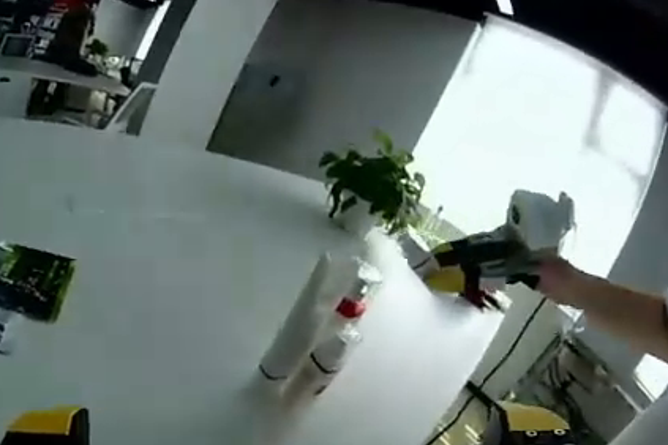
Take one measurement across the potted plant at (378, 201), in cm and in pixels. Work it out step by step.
Actual size ≈ 30.1 cm
Opposite edges: (358, 151), (390, 232)
Apparent size = sqrt((390 - 358)^2 + (232 - 151)^2) = 87 px
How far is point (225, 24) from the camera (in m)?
2.36
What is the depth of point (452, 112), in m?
2.28
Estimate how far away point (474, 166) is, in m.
2.21
